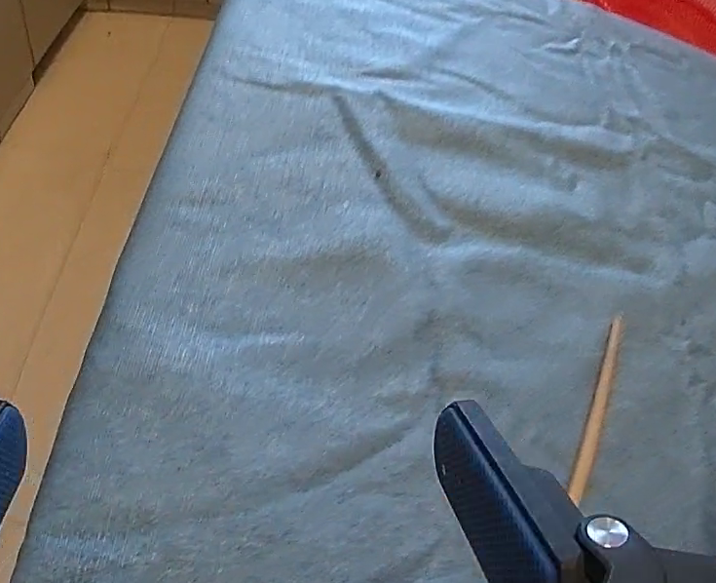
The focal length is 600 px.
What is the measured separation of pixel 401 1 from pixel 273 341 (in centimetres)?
31.4

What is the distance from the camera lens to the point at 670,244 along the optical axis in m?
0.35

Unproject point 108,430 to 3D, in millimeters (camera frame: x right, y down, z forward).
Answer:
(-95, 56, 215)

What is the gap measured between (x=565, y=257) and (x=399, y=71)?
0.16 metres

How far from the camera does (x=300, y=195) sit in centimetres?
30.1

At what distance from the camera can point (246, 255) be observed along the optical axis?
0.899 feet

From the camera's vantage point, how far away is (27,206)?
110.4 centimetres

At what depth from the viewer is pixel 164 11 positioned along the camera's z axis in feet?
4.91

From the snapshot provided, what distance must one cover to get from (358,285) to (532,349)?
3.59 inches

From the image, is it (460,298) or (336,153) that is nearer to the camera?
(460,298)

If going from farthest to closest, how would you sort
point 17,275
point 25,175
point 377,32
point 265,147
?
point 25,175 > point 17,275 > point 377,32 > point 265,147

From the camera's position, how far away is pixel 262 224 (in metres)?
0.28

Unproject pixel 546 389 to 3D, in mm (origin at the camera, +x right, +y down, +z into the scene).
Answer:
(90, 46, 272)

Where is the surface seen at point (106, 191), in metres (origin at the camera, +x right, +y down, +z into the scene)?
(-0.525, -0.209, 1.165)

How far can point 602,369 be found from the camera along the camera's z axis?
28.4cm

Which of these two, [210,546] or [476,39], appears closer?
[210,546]

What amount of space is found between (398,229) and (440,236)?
0.075 ft

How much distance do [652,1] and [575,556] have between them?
105.1 centimetres

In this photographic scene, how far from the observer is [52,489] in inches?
7.74

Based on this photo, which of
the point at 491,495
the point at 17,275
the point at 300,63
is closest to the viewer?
the point at 491,495

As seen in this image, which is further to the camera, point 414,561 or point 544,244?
point 544,244

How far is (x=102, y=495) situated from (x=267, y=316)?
104mm

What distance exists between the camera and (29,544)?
18.3cm
